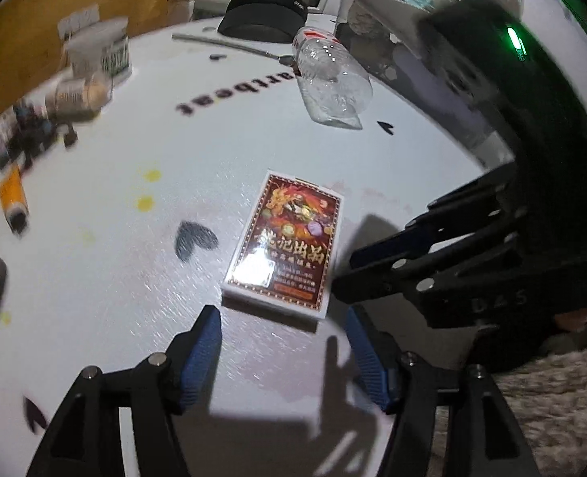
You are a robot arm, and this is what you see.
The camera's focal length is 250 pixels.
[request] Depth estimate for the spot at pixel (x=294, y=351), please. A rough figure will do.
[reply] 14 cm
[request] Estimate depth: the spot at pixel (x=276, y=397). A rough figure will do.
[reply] 12 cm
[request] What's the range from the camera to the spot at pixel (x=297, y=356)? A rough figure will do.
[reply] 14 cm
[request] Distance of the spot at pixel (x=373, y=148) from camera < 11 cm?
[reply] Nope
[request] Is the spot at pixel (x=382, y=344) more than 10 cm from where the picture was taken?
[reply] Nope
